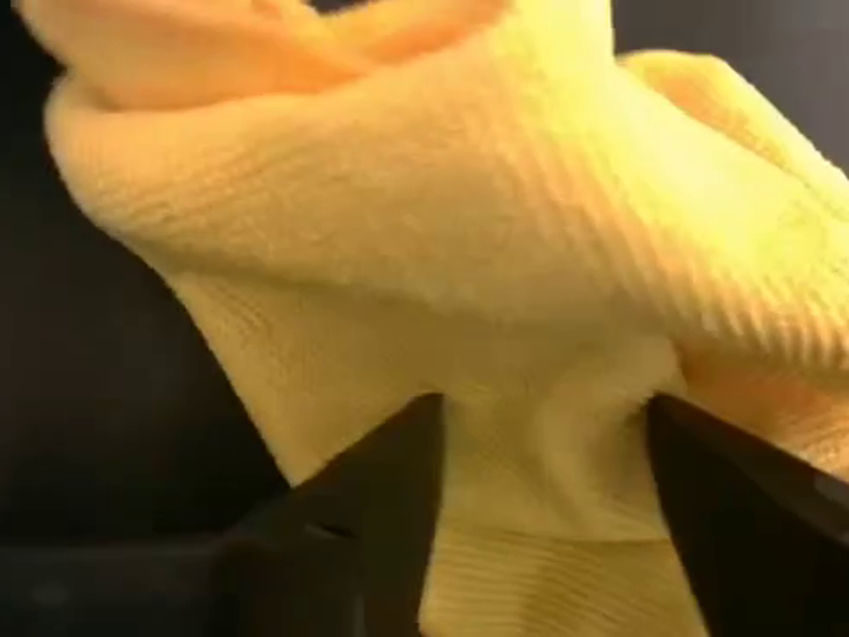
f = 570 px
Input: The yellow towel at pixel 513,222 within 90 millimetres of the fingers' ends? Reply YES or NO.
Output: YES
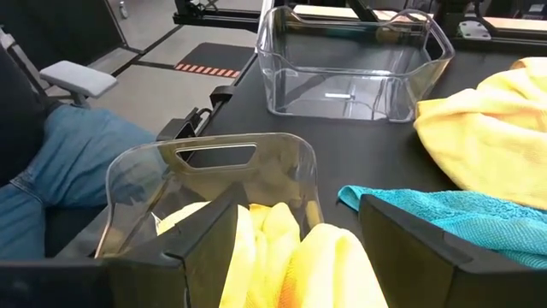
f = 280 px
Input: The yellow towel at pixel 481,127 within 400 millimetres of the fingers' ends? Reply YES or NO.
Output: YES
